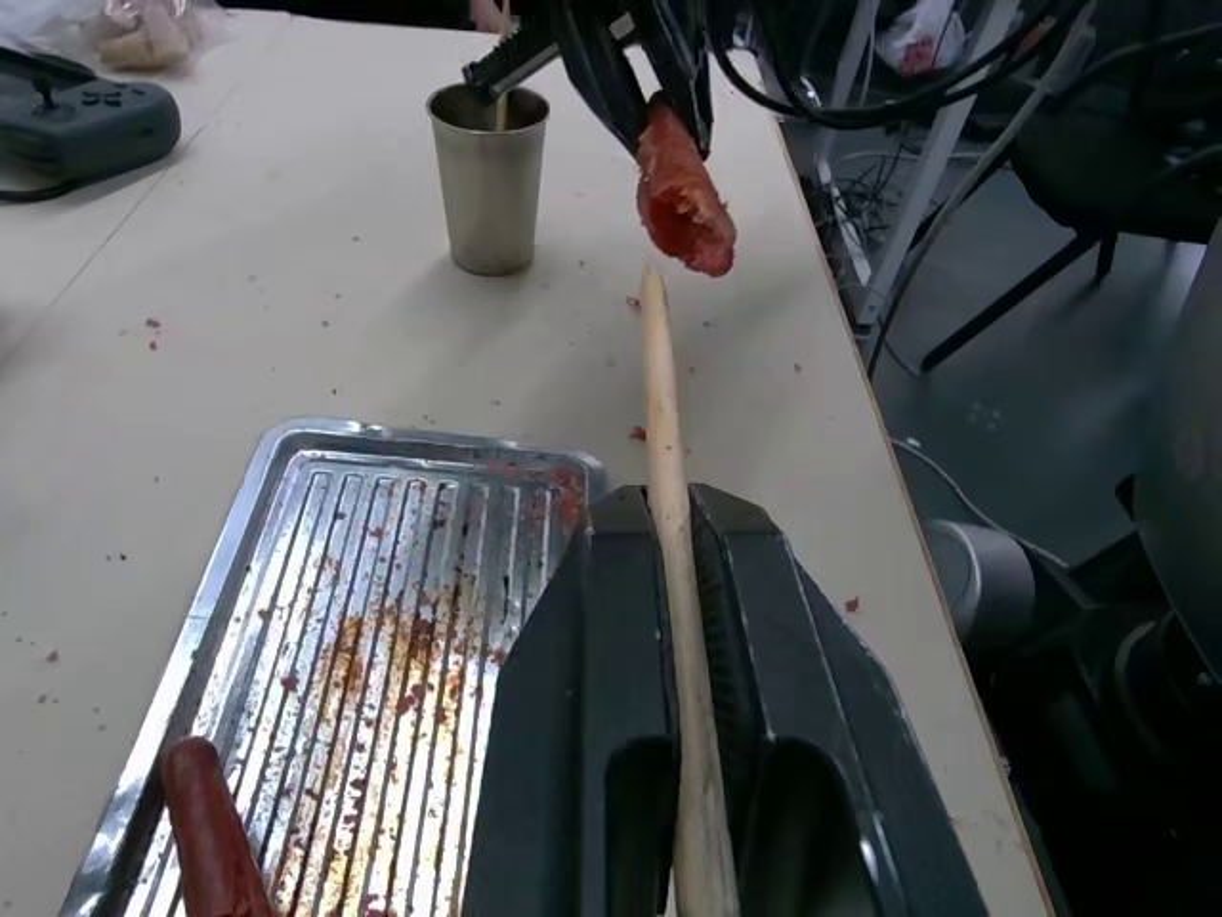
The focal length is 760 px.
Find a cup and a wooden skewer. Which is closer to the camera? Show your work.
Cup: at (489, 167), depth ~ 36.3 cm
Wooden skewer: at (707, 889), depth ~ 6.3 cm
Comparison: 6.3 < 36.3
Closer to the camera: wooden skewer
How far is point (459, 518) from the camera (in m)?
0.290
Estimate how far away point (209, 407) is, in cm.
32.5
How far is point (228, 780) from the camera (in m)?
0.218
